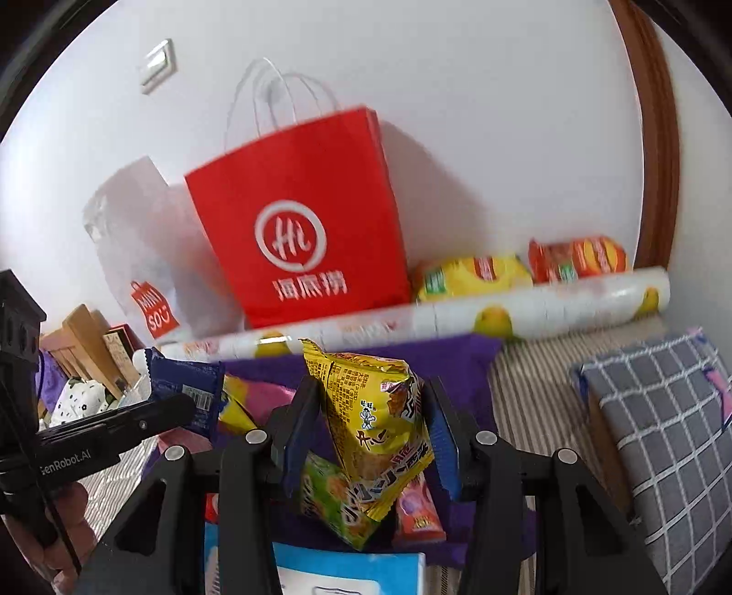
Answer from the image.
The distance from the camera to point (467, 265) is 358 millimeters.
The range from the camera to point (427, 308) is 292 millimeters.
Comparing point (276, 343) with point (452, 374), the nearer to the camera is point (452, 374).
Measured from the camera, point (370, 452) is 94 millimeters away.
The camera is separated from point (227, 346) by 328 millimeters.
